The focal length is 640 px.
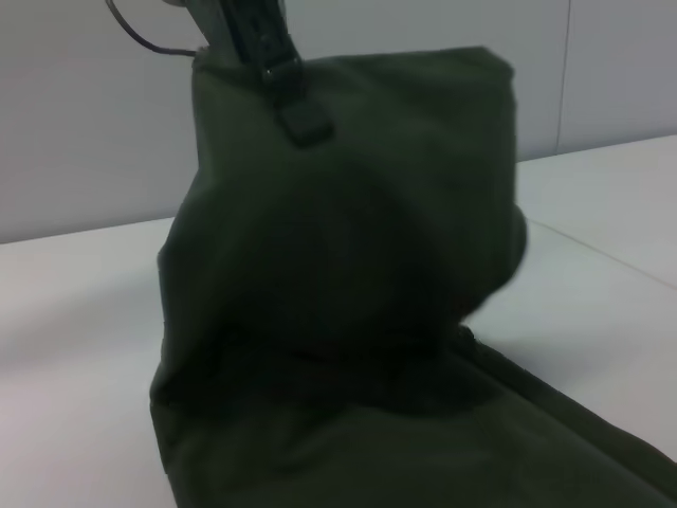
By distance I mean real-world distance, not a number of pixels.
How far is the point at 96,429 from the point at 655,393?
0.34 metres

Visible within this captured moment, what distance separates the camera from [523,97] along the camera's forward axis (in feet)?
2.87

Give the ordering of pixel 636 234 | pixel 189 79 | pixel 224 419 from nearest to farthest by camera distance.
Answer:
pixel 224 419
pixel 636 234
pixel 189 79

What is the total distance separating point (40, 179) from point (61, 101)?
0.293 feet

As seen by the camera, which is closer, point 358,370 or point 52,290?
point 358,370

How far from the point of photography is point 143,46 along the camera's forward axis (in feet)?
2.28

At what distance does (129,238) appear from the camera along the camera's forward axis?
69.9cm

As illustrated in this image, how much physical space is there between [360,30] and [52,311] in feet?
1.53

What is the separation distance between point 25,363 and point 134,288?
0.13 meters

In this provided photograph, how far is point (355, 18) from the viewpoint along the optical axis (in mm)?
758

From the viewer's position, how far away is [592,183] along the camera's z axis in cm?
78.5

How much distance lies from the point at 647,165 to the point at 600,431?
23.50 inches

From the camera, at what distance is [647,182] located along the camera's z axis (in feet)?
2.55

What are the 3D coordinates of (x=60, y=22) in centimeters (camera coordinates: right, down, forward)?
(-28.7, -23.5, 65.4)

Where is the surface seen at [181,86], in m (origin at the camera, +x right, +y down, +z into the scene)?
(-0.183, -0.190, 0.724)

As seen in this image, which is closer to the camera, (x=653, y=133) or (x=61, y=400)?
(x=61, y=400)

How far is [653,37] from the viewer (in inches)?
35.55

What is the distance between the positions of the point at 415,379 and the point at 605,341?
148mm

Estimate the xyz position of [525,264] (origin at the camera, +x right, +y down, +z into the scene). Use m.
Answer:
(0.163, 0.008, 0.581)

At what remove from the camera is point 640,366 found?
1.380ft

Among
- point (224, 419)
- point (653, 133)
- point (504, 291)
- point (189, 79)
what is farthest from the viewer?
point (653, 133)

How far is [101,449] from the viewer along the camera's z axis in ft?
1.24

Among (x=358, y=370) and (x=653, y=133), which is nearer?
(x=358, y=370)
